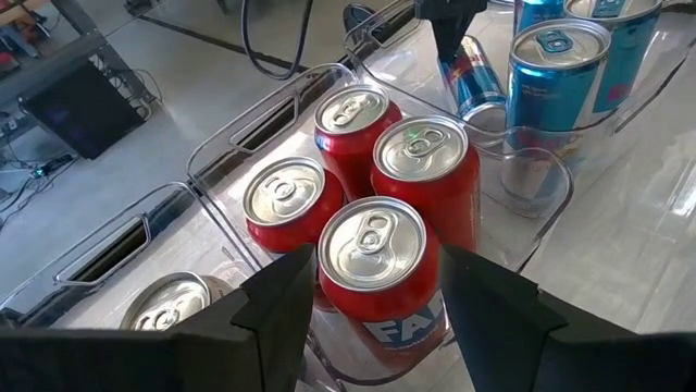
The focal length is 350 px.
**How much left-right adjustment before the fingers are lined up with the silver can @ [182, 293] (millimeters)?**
102 millimeters to the left.

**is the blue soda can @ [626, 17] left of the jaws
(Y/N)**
N.

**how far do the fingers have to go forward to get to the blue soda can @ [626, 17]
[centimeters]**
13 centimeters.

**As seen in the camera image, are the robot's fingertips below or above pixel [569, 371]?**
Above.

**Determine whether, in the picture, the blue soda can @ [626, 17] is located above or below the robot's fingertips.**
Above.

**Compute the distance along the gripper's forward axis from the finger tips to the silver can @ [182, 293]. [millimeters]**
64 millimeters.

